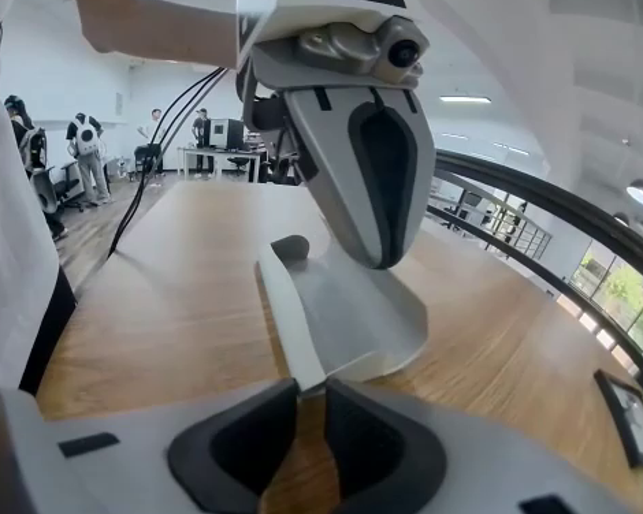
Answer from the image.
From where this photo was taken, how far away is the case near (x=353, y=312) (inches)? ~6.7 in
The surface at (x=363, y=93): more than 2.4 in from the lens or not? Yes
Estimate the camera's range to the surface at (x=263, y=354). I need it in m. ~0.120 m
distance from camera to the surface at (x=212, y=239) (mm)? ~244 mm
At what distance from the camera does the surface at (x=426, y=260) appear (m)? ~0.337 m
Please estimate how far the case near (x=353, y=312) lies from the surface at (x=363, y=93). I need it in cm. ~15.4 cm
